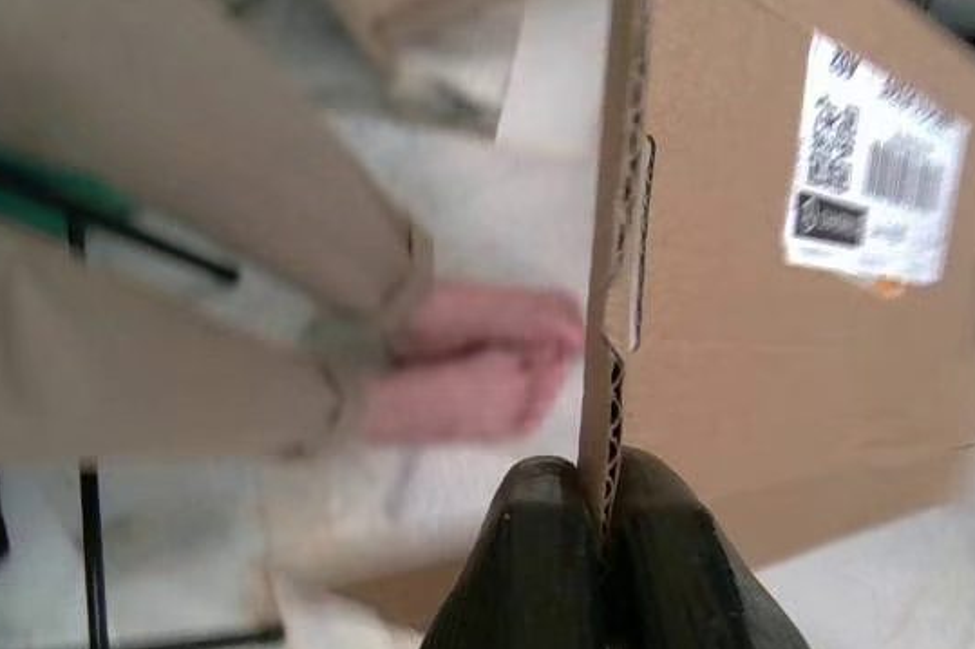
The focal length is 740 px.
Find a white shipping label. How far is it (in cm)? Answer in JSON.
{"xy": [880, 147], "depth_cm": 16.4}
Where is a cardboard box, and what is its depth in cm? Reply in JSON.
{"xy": [820, 400], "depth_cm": 16.6}
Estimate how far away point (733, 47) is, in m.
0.127
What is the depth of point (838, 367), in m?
0.168
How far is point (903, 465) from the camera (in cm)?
20.5
